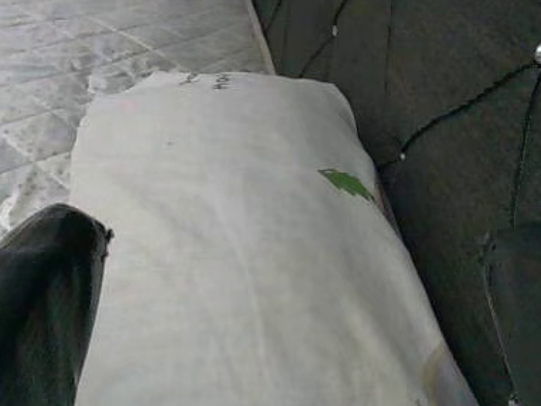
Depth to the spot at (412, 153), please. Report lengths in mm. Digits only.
523
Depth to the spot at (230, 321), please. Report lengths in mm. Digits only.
377
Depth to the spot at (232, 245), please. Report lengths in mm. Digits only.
428
